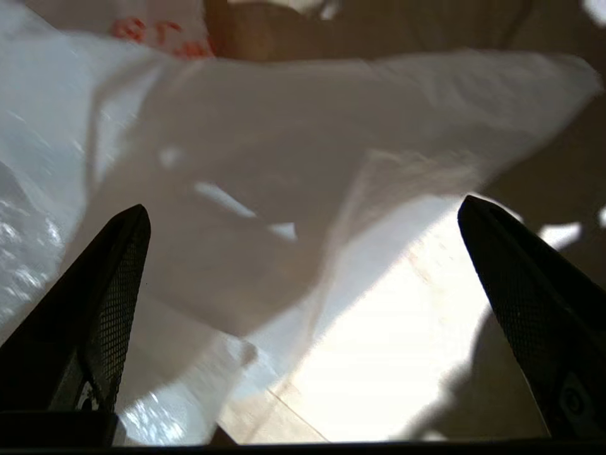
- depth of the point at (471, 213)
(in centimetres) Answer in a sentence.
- From the viewpoint of this photo, the point at (471, 213) is 14 centimetres away.
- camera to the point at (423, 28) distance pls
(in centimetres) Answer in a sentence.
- Along the camera's viewing axis, the point at (423, 28) is 25 centimetres out.
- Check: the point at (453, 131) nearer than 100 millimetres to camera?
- No
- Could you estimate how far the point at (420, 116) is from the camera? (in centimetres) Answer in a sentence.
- The point at (420, 116) appears at a camera distance of 25 centimetres.
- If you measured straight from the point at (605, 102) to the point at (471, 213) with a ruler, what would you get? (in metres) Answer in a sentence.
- In the real scene, the point at (605, 102) and the point at (471, 213) are separated by 0.14 metres, point to point.
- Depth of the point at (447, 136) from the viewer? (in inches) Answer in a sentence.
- The range from the camera to the point at (447, 136) is 10 inches.
